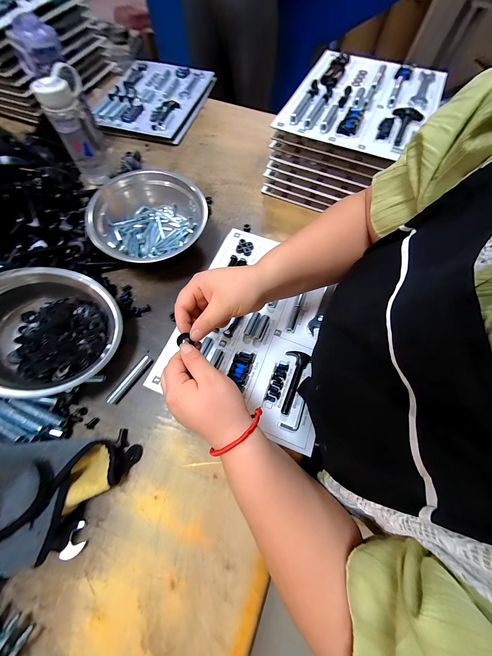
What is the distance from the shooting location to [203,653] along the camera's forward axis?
9.82 inches

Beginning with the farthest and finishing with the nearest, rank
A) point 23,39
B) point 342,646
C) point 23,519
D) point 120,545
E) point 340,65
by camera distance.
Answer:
point 340,65 > point 23,39 > point 120,545 > point 23,519 > point 342,646

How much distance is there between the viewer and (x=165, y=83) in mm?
705

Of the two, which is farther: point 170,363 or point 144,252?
point 144,252

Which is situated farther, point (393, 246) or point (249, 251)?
point (249, 251)

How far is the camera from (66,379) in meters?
0.321

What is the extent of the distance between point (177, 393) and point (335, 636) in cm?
24.4

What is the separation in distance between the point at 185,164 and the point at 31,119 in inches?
19.26

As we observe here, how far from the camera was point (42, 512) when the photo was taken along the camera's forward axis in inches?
10.42

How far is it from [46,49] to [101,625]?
93.8 centimetres

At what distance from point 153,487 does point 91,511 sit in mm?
85

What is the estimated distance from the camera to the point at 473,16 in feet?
3.888

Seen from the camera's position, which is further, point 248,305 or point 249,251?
point 249,251

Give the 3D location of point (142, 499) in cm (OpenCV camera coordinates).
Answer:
(-14.6, 24.1, 30.6)

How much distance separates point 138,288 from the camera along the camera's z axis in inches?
17.12

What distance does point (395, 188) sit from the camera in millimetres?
239

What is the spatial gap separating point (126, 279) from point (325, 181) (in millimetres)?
469

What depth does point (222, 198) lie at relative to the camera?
537 mm

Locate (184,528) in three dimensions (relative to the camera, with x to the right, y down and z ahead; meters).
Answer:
(-0.082, 0.266, 0.290)

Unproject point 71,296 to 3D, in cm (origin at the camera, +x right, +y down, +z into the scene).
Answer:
(-29.8, -5.4, 37.2)

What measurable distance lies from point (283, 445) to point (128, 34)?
2530 mm

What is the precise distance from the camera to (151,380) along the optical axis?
1.179 ft

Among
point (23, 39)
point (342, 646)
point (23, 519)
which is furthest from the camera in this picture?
point (23, 39)
